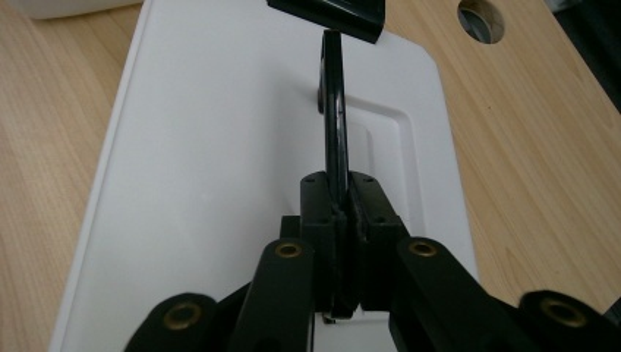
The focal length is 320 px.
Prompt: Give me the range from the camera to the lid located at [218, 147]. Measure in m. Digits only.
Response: 0.173

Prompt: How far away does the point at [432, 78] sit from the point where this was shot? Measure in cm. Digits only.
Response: 24.8

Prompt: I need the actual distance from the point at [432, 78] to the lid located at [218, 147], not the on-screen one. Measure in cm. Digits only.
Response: 17.4

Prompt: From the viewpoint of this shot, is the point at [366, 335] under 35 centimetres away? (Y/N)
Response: Y

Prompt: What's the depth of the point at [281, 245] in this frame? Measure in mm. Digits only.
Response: 73

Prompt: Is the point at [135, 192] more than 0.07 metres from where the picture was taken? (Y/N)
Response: Y

